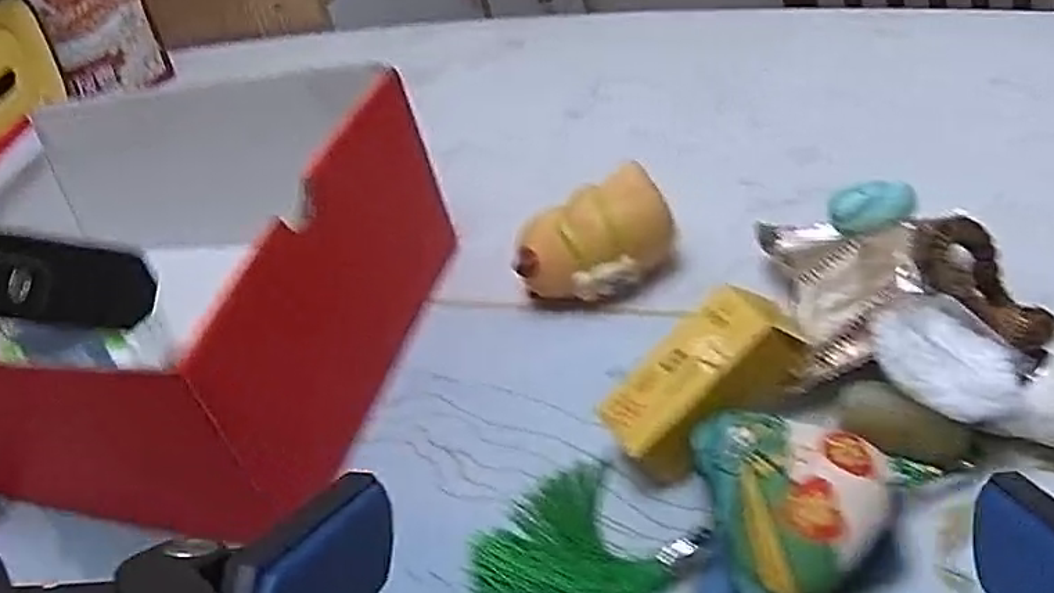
Operator: Rejecting the object shown lower in the frame, which of the yellow duck-like toy or the green pouch would be chosen?
Robot: the yellow duck-like toy
Operator: Tap the green tassel on its side nearest the green pouch. Does it scoot left or right as the camera sees it?
Robot: left
Operator: A curtain drawn sideways across the camera's view hides the green pouch sooner than the yellow duck-like toy. Was it drawn from the right or left?
Robot: right
Operator: Where would you grab the yellow carton located at (695, 377), its left or right side, to pull it out toward the nearest side edge of the image?
Robot: right
